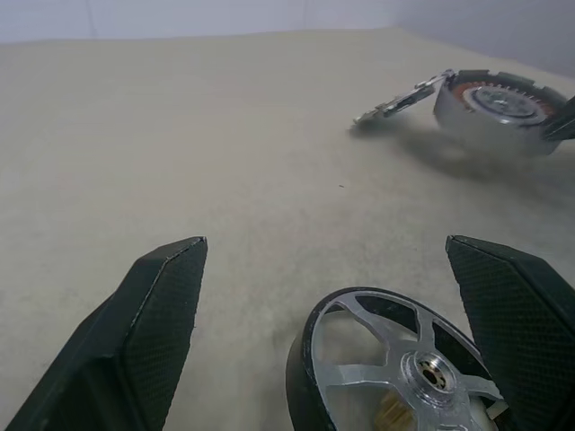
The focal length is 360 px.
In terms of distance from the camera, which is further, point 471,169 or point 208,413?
point 471,169

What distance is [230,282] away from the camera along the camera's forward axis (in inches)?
6.46

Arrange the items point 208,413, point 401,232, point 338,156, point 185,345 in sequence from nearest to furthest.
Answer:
point 185,345, point 208,413, point 401,232, point 338,156

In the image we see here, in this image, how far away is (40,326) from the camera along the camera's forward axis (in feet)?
0.449

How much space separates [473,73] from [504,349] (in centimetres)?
27.0

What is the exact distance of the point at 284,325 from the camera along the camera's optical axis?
0.148 metres

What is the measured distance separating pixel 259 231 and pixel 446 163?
0.535 ft

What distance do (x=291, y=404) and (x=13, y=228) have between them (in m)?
0.165

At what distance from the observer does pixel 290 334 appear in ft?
0.475

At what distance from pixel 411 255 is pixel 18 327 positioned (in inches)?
7.03

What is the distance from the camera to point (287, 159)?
0.849 ft

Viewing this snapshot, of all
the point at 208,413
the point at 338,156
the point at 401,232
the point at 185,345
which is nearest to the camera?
the point at 185,345

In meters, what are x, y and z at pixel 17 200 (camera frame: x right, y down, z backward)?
(-0.149, -0.009, -0.195)

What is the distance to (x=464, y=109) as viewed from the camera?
0.243 metres

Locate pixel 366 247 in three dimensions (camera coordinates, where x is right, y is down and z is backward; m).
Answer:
(0.042, 0.016, -0.191)

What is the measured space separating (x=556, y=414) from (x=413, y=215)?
0.531 feet

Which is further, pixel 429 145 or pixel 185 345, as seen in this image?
pixel 429 145

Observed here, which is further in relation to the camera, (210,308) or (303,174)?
(303,174)

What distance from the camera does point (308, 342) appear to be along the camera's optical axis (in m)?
0.110

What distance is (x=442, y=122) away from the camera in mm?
264

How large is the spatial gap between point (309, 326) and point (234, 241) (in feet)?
0.267

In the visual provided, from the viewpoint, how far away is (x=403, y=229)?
20.6 centimetres

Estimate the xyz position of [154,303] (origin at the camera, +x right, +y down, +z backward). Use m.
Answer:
(-0.025, 0.016, -0.067)
